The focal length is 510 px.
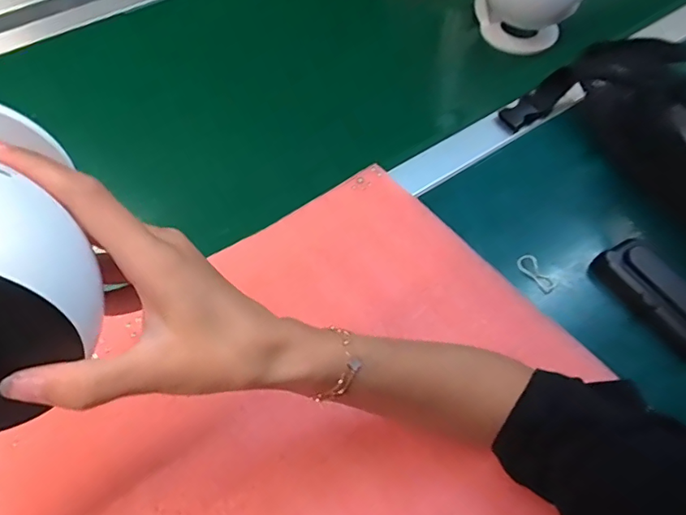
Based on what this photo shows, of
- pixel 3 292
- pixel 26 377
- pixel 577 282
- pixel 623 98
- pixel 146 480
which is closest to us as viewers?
pixel 3 292

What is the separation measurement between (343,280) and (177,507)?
211 millimetres

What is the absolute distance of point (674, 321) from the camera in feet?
1.35

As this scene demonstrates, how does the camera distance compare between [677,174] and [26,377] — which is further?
[677,174]

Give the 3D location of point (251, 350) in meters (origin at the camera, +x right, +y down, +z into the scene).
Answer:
(-0.041, 0.041, 0.224)

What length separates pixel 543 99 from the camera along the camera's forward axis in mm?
603

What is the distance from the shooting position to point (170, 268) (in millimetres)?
212

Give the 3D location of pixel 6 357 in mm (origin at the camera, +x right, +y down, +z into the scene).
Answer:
(-121, 36, 180)

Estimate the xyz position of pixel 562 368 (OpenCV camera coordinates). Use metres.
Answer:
(0.168, 0.085, 0.394)

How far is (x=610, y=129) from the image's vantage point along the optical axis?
509 mm

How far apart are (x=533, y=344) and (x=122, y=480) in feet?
1.05

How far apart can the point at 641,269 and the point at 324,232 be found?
0.27 metres

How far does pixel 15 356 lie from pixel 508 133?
0.50m

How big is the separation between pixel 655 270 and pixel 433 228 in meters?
0.18

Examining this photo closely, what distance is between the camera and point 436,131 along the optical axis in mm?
1069

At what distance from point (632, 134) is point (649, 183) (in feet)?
0.18

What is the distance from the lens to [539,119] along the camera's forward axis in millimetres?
557

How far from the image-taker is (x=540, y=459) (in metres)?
0.30

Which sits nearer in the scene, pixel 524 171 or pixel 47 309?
pixel 47 309

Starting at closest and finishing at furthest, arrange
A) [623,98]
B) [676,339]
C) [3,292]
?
1. [3,292]
2. [676,339]
3. [623,98]

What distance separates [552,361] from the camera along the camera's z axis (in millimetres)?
398

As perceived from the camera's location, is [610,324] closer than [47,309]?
No

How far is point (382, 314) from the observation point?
42.5 centimetres
